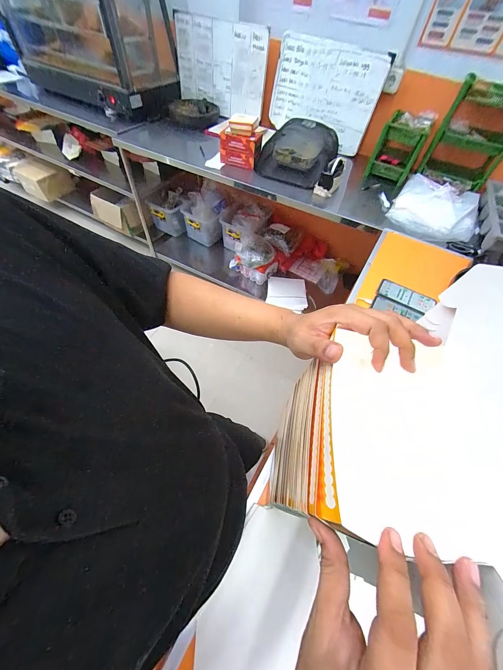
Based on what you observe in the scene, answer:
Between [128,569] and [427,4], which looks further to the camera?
[427,4]

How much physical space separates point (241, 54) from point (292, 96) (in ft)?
1.323

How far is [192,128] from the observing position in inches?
66.67

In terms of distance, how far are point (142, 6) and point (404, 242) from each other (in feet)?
7.542

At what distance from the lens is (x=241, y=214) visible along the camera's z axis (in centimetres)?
189.6

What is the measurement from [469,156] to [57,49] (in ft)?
8.060

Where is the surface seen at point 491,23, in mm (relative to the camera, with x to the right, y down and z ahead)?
(914, -1185, 955)

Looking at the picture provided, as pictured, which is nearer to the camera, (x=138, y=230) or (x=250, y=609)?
(x=250, y=609)

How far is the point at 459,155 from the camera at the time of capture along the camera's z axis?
47.31 inches

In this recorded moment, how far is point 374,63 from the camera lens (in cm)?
118.6

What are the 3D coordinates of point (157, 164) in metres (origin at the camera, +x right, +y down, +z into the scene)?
(-0.725, -1.319, 1.942)

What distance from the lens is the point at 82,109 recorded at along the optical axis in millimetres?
1723

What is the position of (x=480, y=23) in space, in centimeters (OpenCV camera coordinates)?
(88.0, -119.9, 96.4)

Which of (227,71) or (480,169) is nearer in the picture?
(480,169)

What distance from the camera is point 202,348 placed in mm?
1615

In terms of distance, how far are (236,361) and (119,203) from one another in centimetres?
159.0

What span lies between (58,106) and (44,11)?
43.2 cm

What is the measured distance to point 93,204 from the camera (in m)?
2.079

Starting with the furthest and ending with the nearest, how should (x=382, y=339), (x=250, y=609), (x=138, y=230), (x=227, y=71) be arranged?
(x=138, y=230) > (x=227, y=71) > (x=250, y=609) > (x=382, y=339)

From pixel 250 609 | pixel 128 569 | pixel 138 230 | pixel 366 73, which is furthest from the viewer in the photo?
pixel 138 230

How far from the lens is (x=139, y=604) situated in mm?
268

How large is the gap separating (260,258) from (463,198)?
3.478 ft

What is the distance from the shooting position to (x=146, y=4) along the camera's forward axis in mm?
1619
